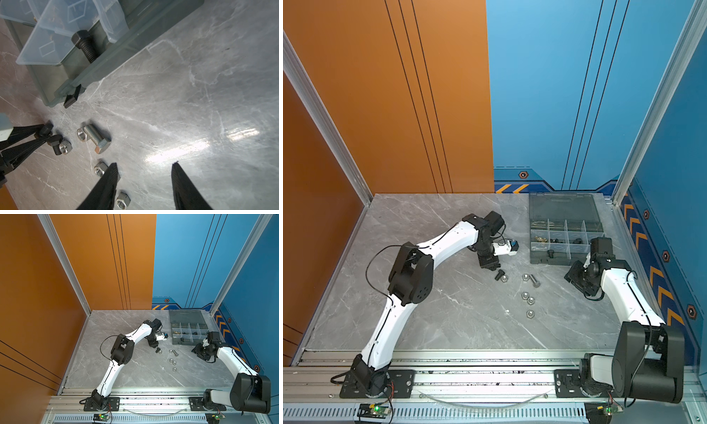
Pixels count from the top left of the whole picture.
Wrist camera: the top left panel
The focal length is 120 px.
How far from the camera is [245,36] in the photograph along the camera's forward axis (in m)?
0.101

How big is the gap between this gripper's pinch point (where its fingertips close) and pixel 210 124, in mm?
89

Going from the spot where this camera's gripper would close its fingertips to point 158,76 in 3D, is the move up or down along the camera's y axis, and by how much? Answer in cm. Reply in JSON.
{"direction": "up", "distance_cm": 8.2}

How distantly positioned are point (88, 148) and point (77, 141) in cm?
3.5

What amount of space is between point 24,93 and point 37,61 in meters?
0.190

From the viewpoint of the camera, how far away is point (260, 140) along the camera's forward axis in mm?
114

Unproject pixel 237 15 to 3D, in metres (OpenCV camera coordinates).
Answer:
(0.089, -0.075, 0.100)

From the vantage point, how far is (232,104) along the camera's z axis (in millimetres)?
117

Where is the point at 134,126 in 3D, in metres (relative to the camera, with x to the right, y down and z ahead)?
(-0.007, 0.031, 0.179)

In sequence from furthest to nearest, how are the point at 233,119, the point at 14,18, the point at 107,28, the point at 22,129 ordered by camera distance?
the point at 22,129, the point at 14,18, the point at 233,119, the point at 107,28

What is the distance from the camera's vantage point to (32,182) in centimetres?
42.6

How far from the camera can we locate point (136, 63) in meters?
0.154

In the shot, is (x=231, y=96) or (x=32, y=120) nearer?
(x=231, y=96)

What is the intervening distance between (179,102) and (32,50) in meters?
0.197

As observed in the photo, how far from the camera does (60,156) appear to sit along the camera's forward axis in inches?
11.80

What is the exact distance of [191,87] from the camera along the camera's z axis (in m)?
0.131

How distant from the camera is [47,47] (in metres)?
0.163

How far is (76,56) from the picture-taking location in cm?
19.5

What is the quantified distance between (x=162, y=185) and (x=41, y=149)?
33.9 cm

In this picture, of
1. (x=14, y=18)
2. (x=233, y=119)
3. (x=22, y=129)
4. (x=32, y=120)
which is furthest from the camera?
(x=32, y=120)

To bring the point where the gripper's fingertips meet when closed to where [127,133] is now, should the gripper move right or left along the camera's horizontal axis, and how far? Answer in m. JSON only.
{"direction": "left", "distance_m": 0.024}

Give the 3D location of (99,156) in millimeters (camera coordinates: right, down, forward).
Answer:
(-76, 92, 233)

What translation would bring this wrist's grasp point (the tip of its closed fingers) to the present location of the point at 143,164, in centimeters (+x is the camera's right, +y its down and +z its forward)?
(0.1, 4.0, 9.3)

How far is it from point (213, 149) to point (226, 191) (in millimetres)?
52

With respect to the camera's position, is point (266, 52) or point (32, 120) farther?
point (32, 120)

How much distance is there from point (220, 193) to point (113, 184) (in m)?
0.142

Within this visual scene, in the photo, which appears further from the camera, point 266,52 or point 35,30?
point 35,30
